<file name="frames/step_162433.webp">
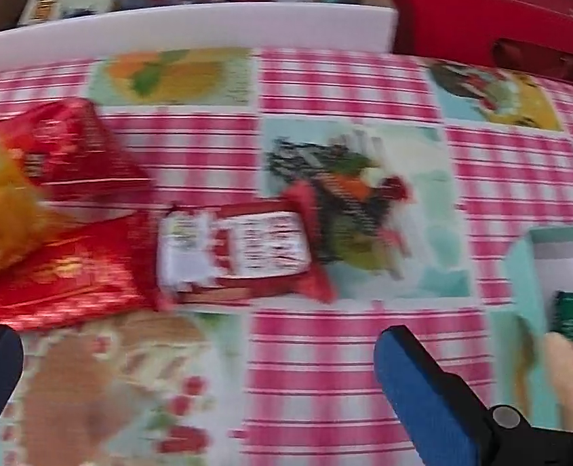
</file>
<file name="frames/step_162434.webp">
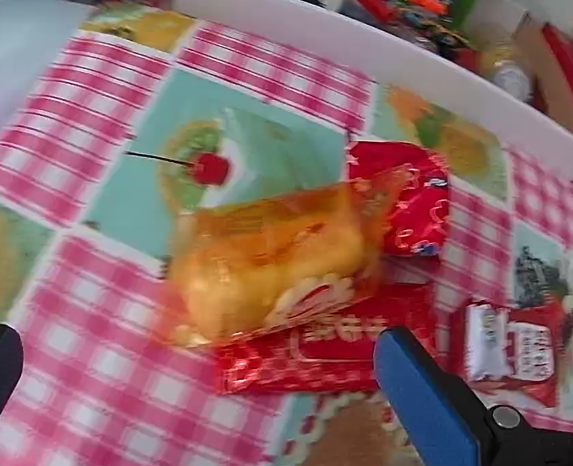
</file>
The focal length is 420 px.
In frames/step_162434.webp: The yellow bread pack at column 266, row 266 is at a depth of 151 millimeters.
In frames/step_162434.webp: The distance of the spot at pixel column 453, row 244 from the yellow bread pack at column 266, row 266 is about 145 millimeters.
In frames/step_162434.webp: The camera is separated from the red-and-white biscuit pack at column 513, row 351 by 197 millimeters.
